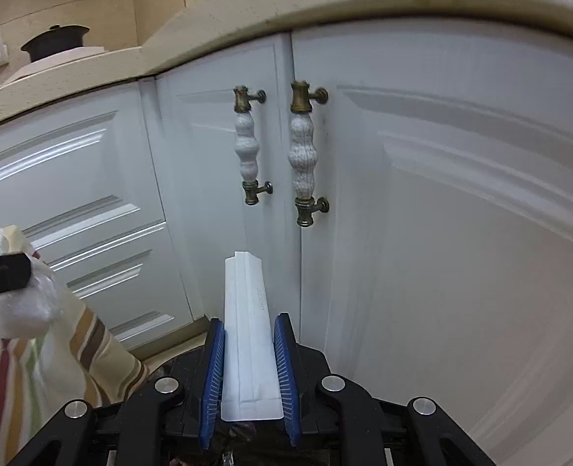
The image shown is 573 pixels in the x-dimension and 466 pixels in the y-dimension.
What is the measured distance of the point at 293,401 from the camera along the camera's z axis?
7.3 cm

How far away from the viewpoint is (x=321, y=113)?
8.92 inches

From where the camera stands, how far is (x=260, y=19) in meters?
0.192

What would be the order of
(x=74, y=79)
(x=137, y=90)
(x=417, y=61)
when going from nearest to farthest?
(x=417, y=61) → (x=74, y=79) → (x=137, y=90)

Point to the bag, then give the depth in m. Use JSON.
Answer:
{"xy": [19, 301], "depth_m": 0.102}

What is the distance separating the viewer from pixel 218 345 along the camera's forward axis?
0.327ft

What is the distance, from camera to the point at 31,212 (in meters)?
0.422

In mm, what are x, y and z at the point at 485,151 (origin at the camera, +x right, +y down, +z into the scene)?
(111, -46, 137)

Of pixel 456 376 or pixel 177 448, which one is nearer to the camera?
pixel 177 448

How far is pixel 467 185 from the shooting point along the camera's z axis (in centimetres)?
15.3

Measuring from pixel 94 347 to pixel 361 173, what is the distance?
0.455m

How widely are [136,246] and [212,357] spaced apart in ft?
1.952

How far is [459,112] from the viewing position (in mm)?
140

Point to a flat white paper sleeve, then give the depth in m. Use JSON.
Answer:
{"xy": [247, 316], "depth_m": 0.122}

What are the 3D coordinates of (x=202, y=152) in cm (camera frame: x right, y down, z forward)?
(-12.4, -12.2, 43.0)

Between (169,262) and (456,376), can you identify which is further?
(169,262)

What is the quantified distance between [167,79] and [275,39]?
0.322 metres

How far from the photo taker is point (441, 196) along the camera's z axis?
171mm
